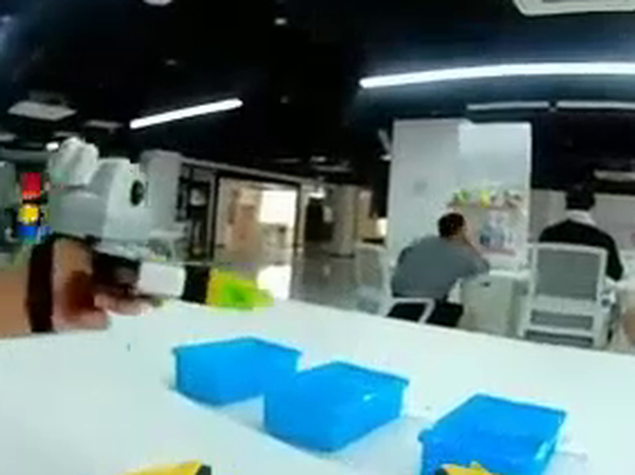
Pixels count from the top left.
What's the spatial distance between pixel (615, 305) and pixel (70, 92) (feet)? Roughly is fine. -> ~18 ft
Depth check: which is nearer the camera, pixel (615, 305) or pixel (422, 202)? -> pixel (615, 305)
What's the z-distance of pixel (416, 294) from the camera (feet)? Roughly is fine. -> ~10 ft
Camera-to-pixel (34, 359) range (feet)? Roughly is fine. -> ~2 ft
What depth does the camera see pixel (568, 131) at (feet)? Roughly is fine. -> ~16 ft
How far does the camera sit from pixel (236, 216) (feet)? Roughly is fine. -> ~15 ft
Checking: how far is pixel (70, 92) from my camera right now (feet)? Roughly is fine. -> ~16 ft
